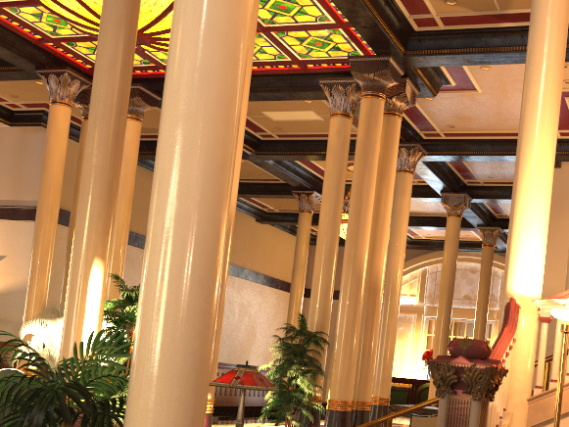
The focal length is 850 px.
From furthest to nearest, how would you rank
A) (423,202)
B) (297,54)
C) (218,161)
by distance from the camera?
1. (423,202)
2. (297,54)
3. (218,161)

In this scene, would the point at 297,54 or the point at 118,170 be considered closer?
the point at 118,170

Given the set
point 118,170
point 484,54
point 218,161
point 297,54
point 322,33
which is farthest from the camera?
point 297,54

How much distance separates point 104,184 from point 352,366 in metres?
5.10

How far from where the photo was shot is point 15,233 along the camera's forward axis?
19763 mm

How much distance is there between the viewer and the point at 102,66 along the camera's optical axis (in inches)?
340

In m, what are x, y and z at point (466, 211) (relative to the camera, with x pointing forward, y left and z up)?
(22.33, -4.80, 0.08)

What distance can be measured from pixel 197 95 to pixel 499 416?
4285 mm

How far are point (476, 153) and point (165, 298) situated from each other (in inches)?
554

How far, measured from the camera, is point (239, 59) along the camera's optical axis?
4.02m

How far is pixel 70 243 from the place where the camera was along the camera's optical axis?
15531 mm

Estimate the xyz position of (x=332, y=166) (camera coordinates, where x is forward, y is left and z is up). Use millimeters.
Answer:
(13655, -762, 715)

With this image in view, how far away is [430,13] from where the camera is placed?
38.7 ft

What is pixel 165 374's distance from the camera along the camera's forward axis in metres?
3.68

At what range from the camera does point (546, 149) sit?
747 cm

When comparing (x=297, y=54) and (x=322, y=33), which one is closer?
(x=322, y=33)

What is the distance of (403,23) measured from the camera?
1214cm

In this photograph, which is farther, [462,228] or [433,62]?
[462,228]

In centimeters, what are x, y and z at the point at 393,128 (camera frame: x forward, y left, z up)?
(1340, -168, 129)

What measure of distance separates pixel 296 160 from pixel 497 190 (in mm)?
5097

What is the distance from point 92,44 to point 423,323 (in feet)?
57.8

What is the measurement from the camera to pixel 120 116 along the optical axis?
338 inches

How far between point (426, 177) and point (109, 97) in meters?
11.8
